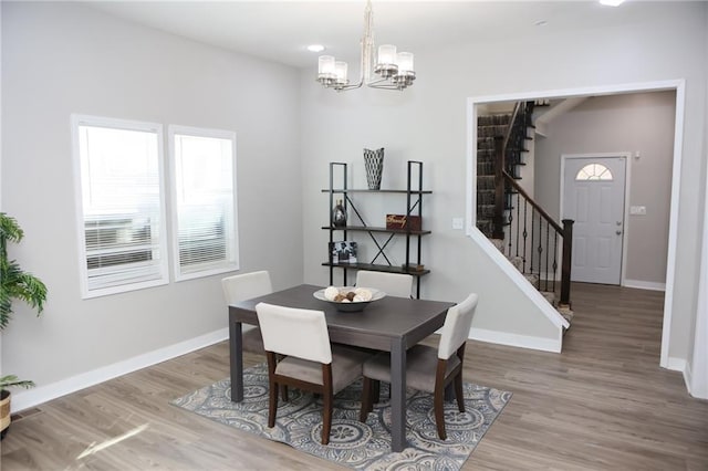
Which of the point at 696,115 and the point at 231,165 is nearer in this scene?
the point at 696,115

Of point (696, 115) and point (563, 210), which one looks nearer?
point (696, 115)

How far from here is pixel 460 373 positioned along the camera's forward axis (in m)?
3.23

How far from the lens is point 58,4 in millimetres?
3477

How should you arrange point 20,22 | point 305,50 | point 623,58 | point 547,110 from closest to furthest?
point 20,22 < point 623,58 < point 305,50 < point 547,110

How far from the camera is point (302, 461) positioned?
2760 millimetres

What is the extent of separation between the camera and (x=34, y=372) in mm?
3461

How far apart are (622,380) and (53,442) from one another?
401 centimetres

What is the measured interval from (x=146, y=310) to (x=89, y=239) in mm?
798

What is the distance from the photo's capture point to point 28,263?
3412mm

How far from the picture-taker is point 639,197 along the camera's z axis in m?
7.28

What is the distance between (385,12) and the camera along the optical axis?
12.4 feet

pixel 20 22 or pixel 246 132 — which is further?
pixel 246 132

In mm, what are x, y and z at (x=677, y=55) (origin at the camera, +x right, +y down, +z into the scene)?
(2552, -1418, 3891)

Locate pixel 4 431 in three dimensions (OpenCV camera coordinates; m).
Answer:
(-2.16, 1.21, 3.05)

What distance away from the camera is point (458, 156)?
16.0 ft

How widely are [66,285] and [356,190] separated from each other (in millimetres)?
2790

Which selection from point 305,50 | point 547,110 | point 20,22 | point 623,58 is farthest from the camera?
point 547,110

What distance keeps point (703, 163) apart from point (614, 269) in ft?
13.6

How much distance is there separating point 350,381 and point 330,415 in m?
0.23

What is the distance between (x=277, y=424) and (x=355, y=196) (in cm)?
294

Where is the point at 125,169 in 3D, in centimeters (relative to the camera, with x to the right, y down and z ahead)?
(-185, -53, 399)

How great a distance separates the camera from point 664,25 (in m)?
3.91
